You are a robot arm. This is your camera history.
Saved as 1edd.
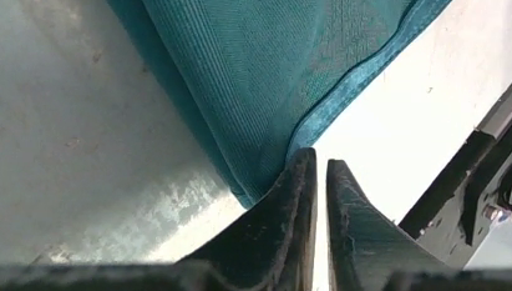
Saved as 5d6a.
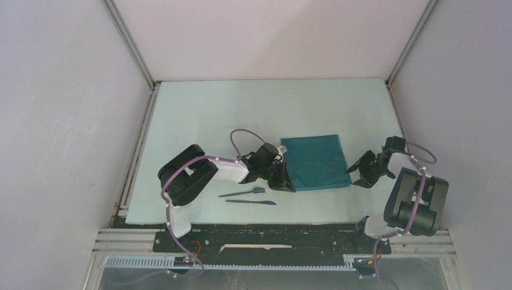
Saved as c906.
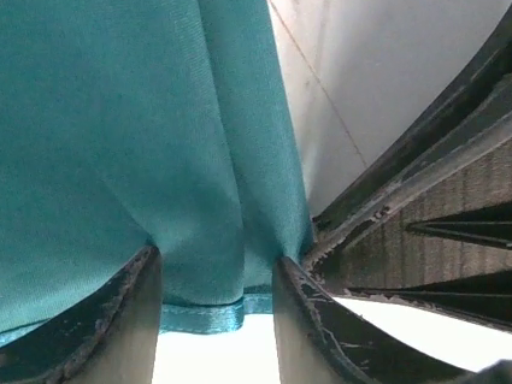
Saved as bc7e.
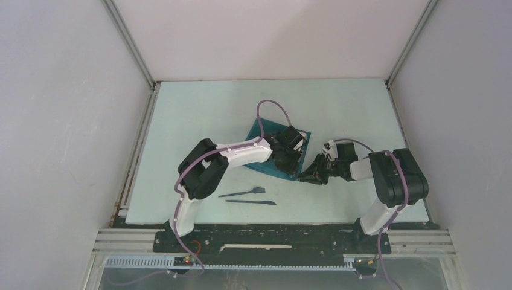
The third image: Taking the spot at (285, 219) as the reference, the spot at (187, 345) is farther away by 0.03 metres.
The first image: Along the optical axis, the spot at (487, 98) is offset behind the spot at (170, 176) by 0.14 metres.
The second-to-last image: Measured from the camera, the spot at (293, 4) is 0.13 metres away.
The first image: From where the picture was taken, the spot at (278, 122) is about 0.14 metres away.
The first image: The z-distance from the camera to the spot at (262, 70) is 0.12 metres.
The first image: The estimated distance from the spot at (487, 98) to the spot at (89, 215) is 0.22 metres.
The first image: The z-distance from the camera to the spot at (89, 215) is 0.12 metres.
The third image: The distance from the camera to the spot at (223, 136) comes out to 0.13 metres.
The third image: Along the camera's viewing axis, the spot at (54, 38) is 0.12 metres out.
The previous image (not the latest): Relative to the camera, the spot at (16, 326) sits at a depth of 0.14 metres.
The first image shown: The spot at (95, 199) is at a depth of 0.11 metres.
